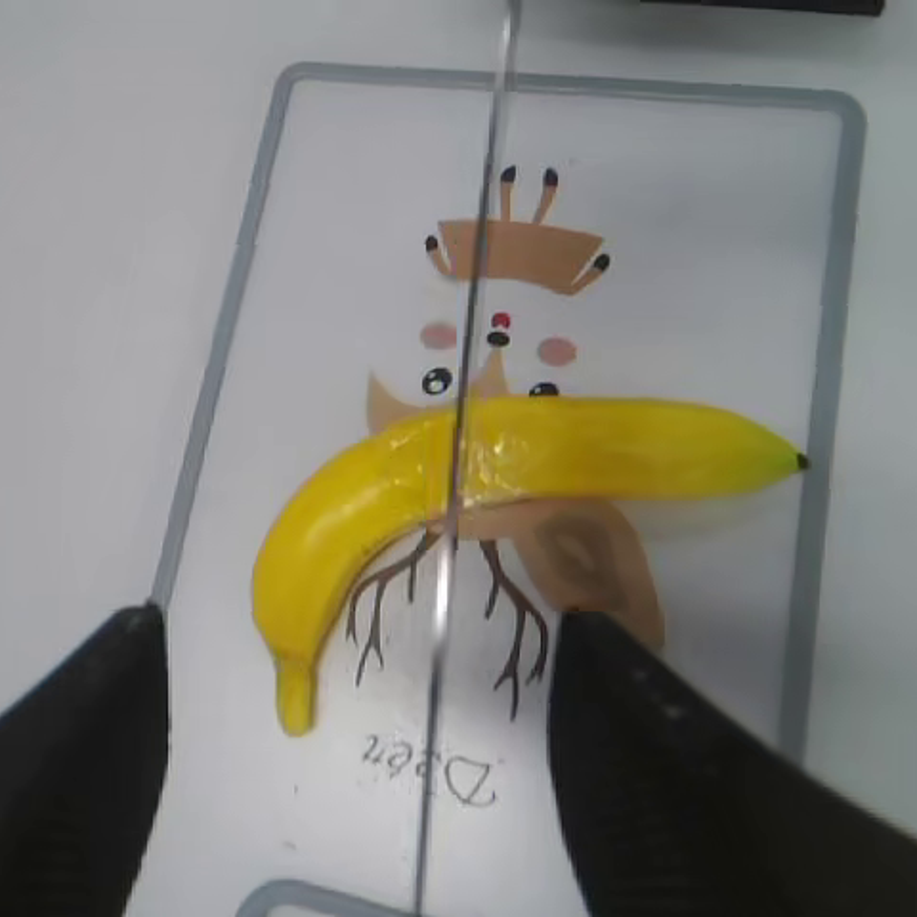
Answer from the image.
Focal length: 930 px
**Before approaching the thin blade at pixel (507,67), how far must I move horizontally and vertically to be lined up? No need to be exact. Write numbers in words.**
Six centimetres to the right, then eight centimetres up.

**How far forward is the thin blade at pixel (507,67), measured from the fingertips along where the gripper points? No need to be exact. Write numbers in words.**
Twenty-nine centimetres.

**What forward advance puts the fingertips level with the banana at pixel (532,447)? No need to be exact. Write numbers in words.**
Eighteen centimetres.

**Tell me which way, left or right, the TCP should go for the banana at pixel (532,447).**
Right.

